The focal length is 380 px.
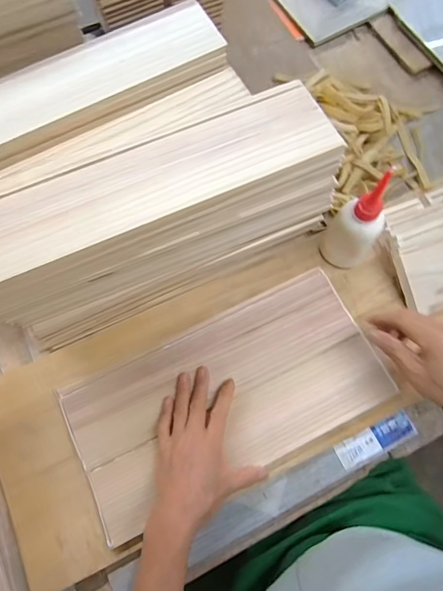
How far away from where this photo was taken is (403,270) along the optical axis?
0.497 metres

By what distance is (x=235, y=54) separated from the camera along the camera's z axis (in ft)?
2.170

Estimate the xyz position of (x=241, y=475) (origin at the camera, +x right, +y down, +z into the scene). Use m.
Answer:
(0.023, 0.202, 0.424)

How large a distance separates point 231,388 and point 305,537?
7.97 inches

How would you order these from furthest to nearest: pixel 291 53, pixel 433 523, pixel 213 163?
pixel 291 53, pixel 433 523, pixel 213 163

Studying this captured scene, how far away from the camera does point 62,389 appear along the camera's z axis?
47.9cm

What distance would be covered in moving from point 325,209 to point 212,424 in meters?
0.294

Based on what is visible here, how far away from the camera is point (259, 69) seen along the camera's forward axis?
0.653m

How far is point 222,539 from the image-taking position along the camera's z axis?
433mm

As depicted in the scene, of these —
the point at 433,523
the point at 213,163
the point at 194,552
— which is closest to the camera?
the point at 213,163

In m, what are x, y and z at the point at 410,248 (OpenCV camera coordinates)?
(0.248, -0.061, 0.497)

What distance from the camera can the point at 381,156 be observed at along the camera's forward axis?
58.3 centimetres

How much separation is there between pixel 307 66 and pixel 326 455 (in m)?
0.613

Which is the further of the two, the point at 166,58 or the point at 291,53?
the point at 291,53

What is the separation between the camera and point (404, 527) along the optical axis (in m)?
0.454

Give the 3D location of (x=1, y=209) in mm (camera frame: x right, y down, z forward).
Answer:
(-207, -81, 357)

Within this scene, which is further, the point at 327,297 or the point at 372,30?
the point at 372,30

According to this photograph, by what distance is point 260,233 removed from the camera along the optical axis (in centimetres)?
45.9

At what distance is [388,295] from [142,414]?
1.183 ft

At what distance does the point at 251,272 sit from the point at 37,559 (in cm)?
42.7

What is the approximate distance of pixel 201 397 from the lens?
0.454 m

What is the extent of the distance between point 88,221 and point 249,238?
18.8cm

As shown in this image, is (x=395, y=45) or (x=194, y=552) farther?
(x=395, y=45)
